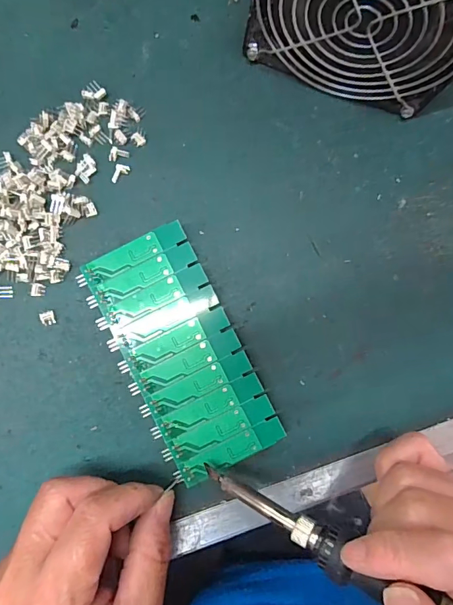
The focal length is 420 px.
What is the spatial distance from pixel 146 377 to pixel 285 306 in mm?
93

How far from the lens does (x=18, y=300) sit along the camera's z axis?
0.244 m

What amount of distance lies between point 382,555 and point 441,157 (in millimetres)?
238

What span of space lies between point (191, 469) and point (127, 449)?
0.039 meters

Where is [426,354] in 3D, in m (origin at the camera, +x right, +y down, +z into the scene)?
(0.126, 0.033, 0.266)

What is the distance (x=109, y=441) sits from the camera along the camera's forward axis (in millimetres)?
242

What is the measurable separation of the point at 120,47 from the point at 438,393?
294 mm

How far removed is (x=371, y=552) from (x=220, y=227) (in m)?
0.184

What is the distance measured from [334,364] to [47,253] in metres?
0.183

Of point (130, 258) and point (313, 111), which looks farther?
point (313, 111)

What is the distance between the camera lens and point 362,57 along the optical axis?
23.5cm

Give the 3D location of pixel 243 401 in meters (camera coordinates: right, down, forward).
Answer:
(0.010, 0.057, 0.241)

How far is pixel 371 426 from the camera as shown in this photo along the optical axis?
25.6 centimetres

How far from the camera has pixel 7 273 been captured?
243mm

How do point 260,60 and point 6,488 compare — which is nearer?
point 6,488

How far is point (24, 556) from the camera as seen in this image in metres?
0.185

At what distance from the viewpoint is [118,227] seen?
0.835 ft

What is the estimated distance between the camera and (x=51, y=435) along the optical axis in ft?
0.783

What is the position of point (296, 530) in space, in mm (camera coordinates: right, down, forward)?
(33, 108, 200)

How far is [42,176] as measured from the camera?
24.7 centimetres
